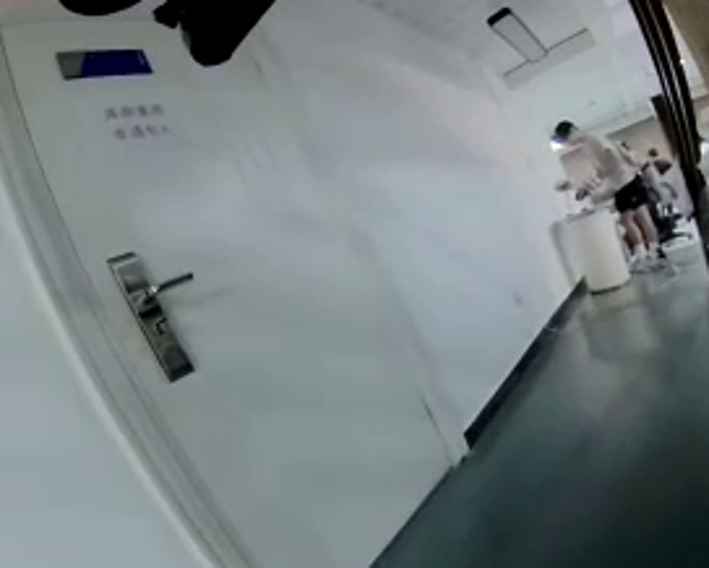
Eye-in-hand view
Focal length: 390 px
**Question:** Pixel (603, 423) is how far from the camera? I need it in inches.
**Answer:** 49.7

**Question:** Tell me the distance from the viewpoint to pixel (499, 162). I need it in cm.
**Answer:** 306.6

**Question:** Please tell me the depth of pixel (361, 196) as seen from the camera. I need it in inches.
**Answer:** 65.3

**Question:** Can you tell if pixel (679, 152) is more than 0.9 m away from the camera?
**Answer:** yes

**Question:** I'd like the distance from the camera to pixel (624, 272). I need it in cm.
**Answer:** 326.4

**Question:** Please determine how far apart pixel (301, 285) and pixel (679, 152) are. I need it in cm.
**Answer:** 248.1

